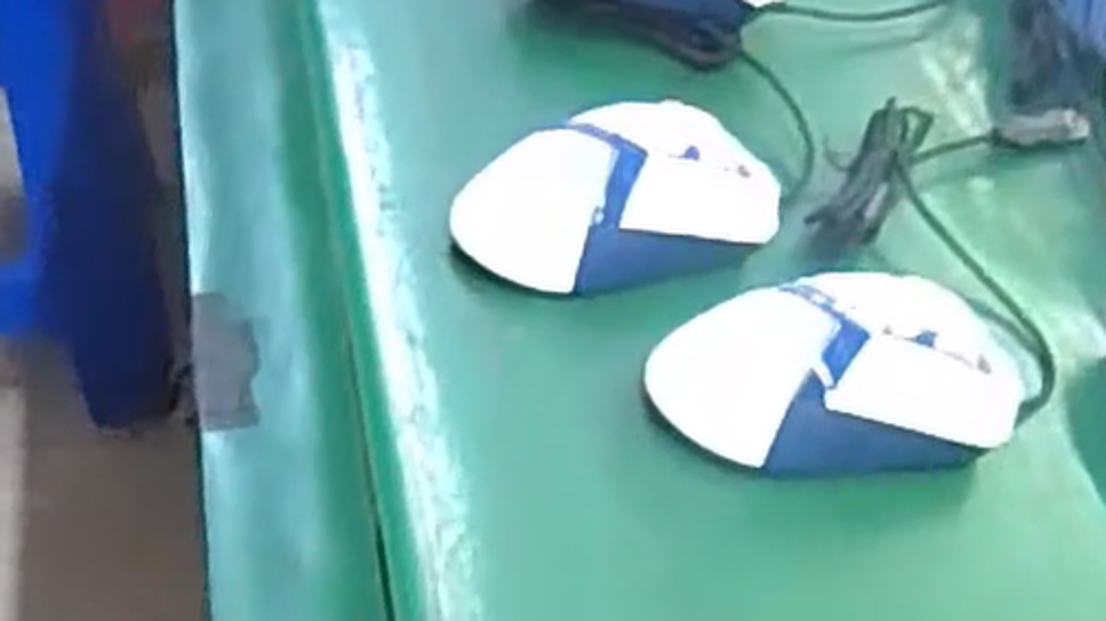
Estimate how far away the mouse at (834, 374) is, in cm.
50.8
